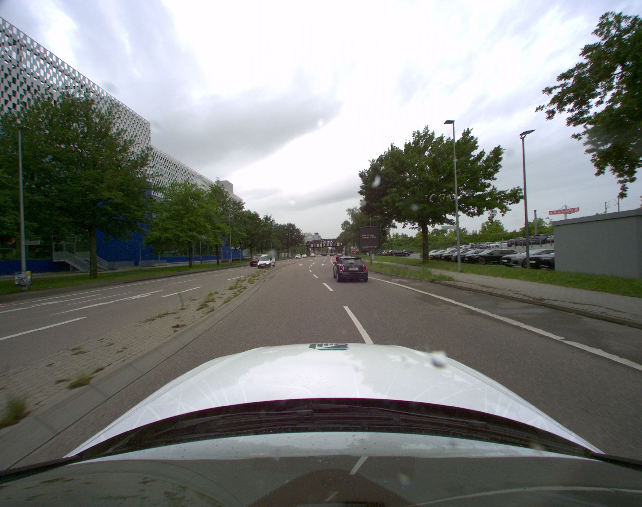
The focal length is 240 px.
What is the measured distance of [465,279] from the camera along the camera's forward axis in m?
12.0

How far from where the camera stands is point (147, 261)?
47.7m

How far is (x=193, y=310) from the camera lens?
6.06 metres

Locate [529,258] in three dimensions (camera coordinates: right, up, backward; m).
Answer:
(12.40, -0.37, -14.56)

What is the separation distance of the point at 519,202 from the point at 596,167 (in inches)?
629

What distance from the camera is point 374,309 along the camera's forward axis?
664 cm

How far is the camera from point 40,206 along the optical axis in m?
18.3

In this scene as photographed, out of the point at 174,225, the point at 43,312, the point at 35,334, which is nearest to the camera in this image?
the point at 35,334

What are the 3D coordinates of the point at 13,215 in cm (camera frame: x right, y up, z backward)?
(-2091, 239, -1611)

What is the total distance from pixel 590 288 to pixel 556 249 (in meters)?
6.29

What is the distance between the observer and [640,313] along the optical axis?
207 inches

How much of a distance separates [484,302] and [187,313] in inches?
328

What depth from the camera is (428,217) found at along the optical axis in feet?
81.4

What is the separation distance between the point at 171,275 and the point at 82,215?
28.9 feet

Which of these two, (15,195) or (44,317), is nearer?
(44,317)

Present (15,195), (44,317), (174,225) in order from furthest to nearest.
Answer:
(174,225), (15,195), (44,317)

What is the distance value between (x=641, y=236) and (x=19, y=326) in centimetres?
2104

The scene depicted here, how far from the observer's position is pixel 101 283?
19104mm

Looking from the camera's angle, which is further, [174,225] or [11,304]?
[174,225]

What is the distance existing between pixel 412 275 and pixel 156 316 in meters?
12.9

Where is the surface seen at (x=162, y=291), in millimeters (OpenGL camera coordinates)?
(-8327, -1985, -12271)

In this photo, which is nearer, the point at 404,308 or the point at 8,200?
the point at 404,308

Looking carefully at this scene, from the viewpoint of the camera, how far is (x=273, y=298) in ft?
27.8
